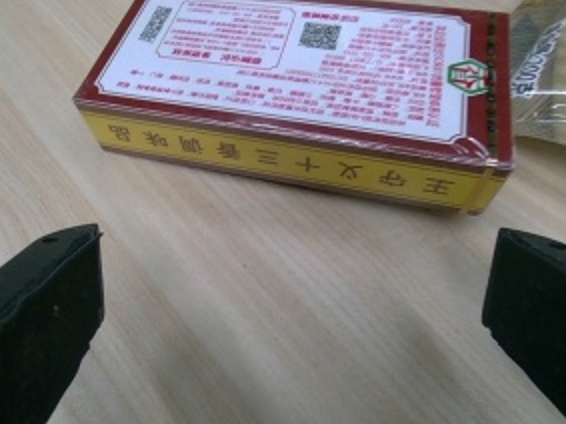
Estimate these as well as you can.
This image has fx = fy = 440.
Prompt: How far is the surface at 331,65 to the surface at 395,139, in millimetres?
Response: 31 millimetres

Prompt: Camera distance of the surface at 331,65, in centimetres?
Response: 12.4 centimetres

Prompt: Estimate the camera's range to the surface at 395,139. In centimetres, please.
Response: 11.0 centimetres

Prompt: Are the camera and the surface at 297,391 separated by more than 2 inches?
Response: Yes

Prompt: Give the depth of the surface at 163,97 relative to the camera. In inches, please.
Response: 4.8 inches

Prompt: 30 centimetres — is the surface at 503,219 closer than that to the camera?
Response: Yes

